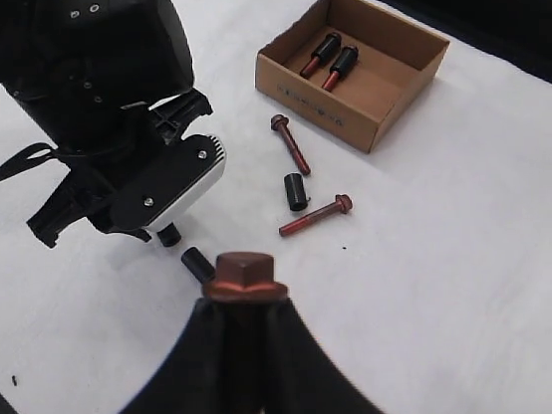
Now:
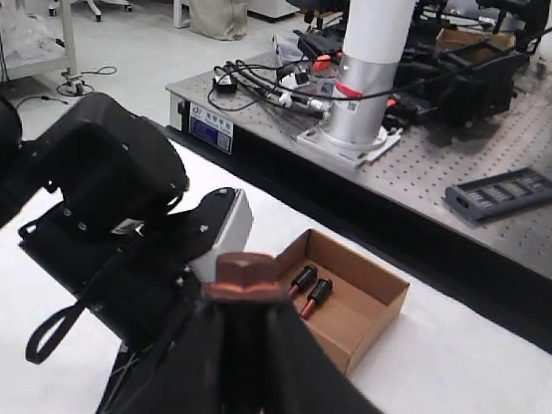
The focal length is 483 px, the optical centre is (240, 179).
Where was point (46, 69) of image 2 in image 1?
out of view
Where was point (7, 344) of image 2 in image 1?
[8, 142]
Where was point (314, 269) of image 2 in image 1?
[337, 37]
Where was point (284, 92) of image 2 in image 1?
out of view
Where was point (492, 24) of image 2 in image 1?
out of view
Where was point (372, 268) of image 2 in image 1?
[406, 27]
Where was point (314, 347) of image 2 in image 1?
on the gripper
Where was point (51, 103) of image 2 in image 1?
out of view
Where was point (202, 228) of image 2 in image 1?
moved
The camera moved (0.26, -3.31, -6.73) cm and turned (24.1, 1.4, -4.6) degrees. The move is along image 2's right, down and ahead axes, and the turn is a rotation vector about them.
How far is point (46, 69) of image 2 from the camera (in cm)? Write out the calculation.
In image 1: out of view, so can't triangulate
Depth by eye ≈ 260.3 cm
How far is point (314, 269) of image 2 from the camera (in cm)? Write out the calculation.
In image 1: (337, 37)
Lens distortion: small
Corrected for the turn = (337, 37) rotated by (-24.1, -1.4, 4.6) degrees = (325, 252)
Shift in y = 252 - 269 = -17 px
Pixels from centre = 252 - 179 = 73 px
Depth = (focal length · move down - pixels from centre · move ahead) / shift = (483 · (-3.31) - 73 · (-6.73)) / (-17) = (-1598.73 - (-491.29)) / (-17) = -1107.44 / (-17) = 65.1 cm
